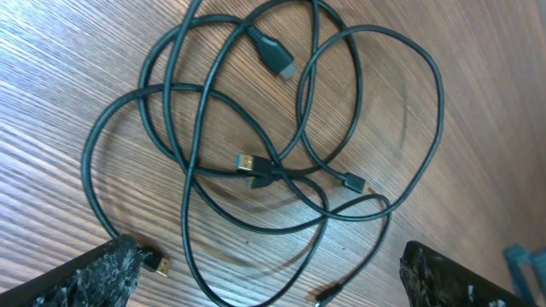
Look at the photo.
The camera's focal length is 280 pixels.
Is the small plug at column 156, row 263 left or right of the gripper, and by how much? -> left by 95 mm
What's the range from the camera to the small plug at column 156, row 263? -> around 225 mm
